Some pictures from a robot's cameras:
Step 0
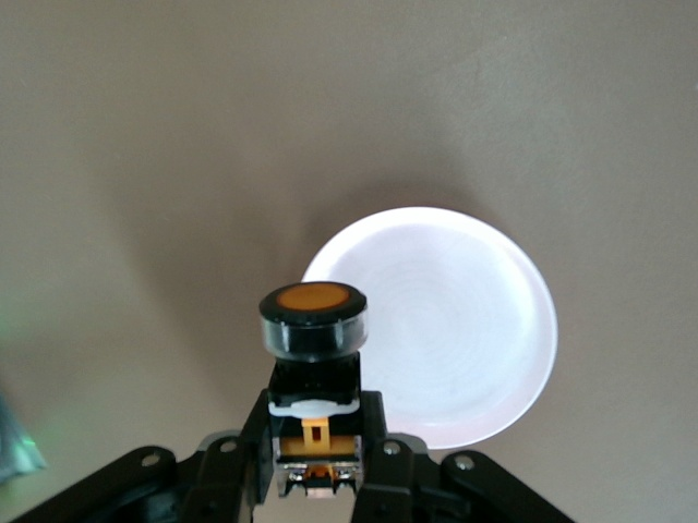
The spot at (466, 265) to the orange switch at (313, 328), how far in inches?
7.8
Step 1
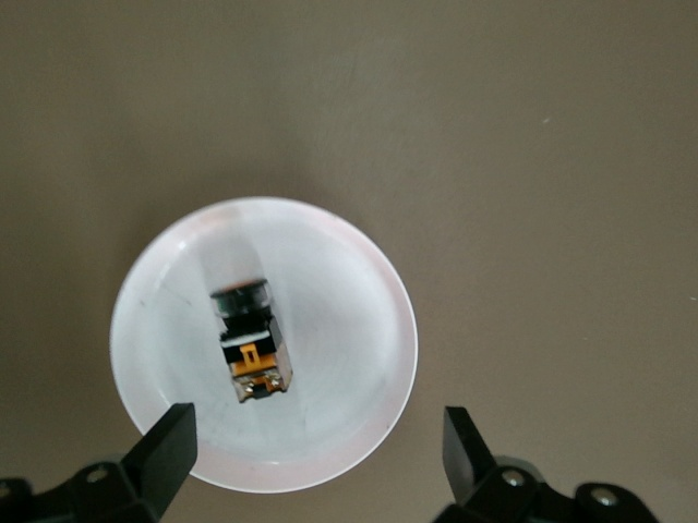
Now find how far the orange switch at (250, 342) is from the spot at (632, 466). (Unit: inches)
11.2
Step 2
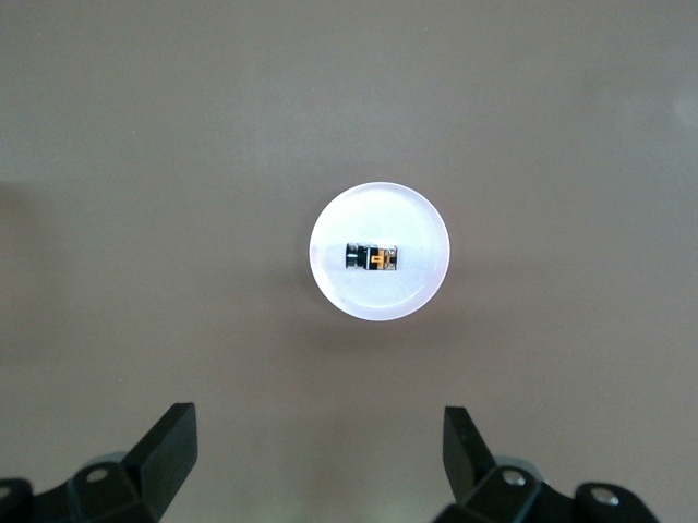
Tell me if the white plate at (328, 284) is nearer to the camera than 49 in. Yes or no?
yes
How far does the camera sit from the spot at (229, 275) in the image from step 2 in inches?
22.9
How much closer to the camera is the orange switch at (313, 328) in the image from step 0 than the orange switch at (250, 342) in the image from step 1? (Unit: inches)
4.6
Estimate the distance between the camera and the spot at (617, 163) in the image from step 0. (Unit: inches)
10.4
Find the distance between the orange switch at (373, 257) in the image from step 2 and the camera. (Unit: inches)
22.2
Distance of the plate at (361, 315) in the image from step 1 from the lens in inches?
10.7
